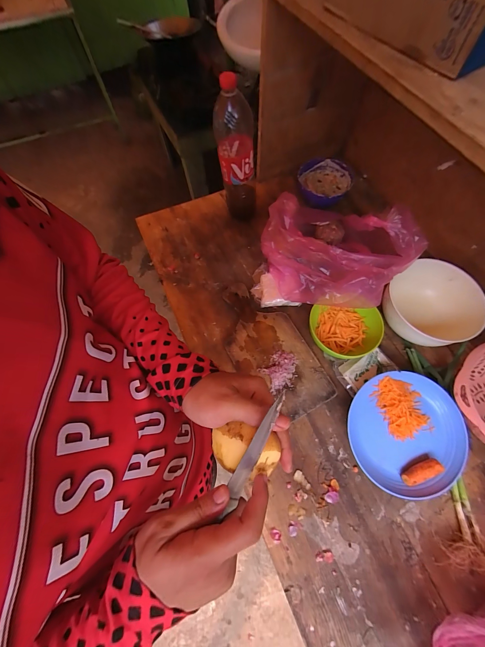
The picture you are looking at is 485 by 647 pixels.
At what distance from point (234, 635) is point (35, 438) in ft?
4.32

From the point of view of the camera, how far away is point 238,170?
23.80 inches

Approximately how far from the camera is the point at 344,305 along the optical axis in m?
0.53

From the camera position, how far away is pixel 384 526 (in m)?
0.46

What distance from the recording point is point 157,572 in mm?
207

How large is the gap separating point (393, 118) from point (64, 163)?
1.83 metres

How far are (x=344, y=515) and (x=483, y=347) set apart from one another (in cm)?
42.2

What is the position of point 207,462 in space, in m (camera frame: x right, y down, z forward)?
(-0.054, 0.216, 0.407)

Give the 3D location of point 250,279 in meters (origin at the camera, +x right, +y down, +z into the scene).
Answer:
(0.021, -0.112, 0.678)

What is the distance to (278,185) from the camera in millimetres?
837

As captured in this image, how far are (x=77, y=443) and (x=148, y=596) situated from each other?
0.447ft

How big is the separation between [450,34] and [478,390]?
1.956 ft

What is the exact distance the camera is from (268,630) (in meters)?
0.96

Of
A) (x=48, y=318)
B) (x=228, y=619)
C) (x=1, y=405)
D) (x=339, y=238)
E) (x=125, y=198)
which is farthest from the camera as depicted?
(x=125, y=198)

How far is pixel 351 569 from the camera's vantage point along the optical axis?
1.435 ft

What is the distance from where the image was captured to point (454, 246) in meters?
0.63

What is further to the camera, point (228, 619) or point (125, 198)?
point (125, 198)

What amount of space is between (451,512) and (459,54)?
685 millimetres

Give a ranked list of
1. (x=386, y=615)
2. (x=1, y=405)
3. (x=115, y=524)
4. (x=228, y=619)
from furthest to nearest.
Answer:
(x=228, y=619) > (x=386, y=615) > (x=115, y=524) > (x=1, y=405)

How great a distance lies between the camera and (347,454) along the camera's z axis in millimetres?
511

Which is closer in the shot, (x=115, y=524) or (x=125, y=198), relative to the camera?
(x=115, y=524)

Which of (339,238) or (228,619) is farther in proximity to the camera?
(228,619)

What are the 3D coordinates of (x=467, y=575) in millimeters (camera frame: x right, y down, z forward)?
(379, 422, 425)
